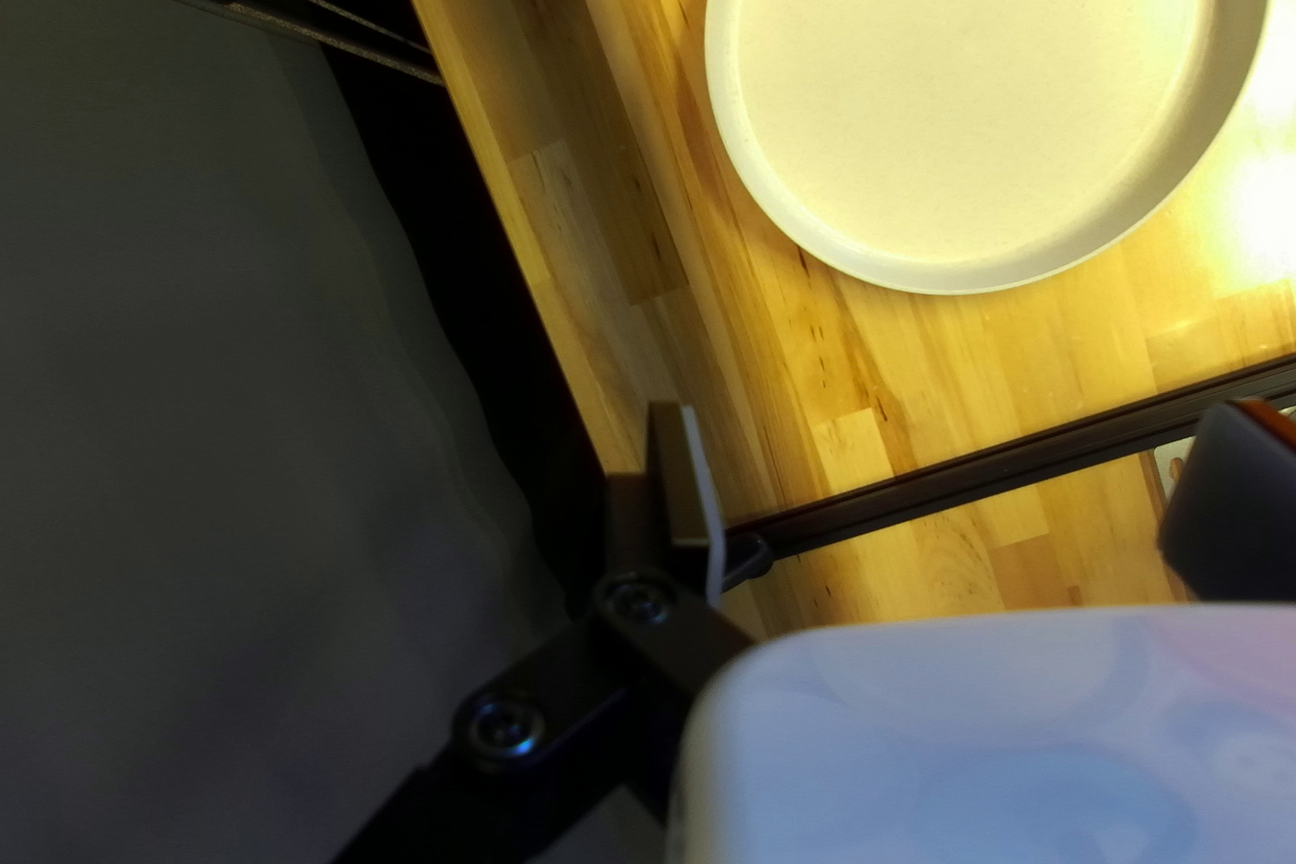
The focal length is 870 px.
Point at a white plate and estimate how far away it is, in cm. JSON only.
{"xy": [949, 273], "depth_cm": 44.8}
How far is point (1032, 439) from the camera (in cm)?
47.6
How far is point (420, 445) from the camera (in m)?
0.574
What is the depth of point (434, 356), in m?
0.619
